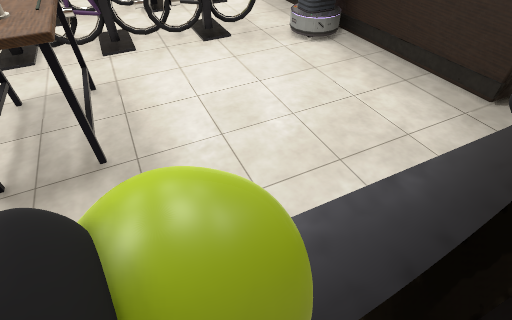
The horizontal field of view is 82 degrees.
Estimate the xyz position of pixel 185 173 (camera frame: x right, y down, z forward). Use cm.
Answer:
(-6.8, 1.3, 28.1)

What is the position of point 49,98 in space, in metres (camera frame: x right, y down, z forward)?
(-1.788, -0.533, 2.538)

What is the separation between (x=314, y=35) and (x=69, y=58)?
2.711 meters

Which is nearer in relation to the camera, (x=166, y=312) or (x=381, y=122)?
(x=166, y=312)

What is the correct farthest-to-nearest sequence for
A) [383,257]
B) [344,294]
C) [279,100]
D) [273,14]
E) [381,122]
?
[273,14] → [279,100] → [381,122] → [383,257] → [344,294]

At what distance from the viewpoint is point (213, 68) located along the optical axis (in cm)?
291.9

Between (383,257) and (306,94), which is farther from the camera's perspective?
(306,94)

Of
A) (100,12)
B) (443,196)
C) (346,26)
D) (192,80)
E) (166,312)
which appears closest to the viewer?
(166,312)

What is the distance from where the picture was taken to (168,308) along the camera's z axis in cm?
18.5

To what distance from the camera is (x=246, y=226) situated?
0.808ft

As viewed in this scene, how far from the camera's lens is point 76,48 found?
2370mm

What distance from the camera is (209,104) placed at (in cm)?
243.4

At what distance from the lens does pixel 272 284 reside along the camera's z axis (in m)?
0.225

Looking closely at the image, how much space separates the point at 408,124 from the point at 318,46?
1.548 m

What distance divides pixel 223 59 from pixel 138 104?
3.507ft

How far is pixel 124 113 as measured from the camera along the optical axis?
2353mm

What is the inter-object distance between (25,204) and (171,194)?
6.292 feet

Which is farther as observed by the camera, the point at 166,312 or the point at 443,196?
the point at 443,196

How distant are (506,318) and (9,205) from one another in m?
2.170

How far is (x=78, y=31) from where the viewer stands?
12.261 ft

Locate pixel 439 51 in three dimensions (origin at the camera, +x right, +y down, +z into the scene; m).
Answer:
(1.649, -0.975, 2.635)

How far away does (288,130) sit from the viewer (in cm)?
216.0

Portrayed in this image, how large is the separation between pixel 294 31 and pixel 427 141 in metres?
2.165
